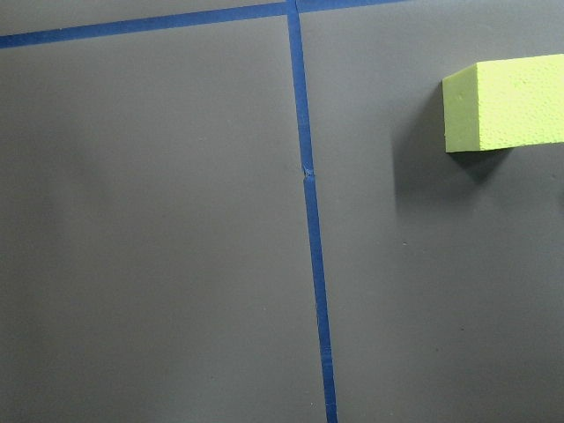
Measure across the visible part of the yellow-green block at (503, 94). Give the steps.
Physical size ≈ 5.8 cm
Edge pixels: (500, 60), (509, 146)
Size in pixels = √((509 - 500)² + (146 - 60)²) = 86 px
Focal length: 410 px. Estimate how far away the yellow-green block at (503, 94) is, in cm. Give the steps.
Distance = focal length × physical size / size in pixels = 410 × 5.8 / 86 = 27.7 cm
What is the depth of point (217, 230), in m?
0.35
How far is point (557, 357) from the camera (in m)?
0.37
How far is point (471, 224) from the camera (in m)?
0.35
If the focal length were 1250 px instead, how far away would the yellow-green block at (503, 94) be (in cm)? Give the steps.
Distance = focal length × physical size / size in pixels = 1250 × 5.8 / 86 = 84.3 cm
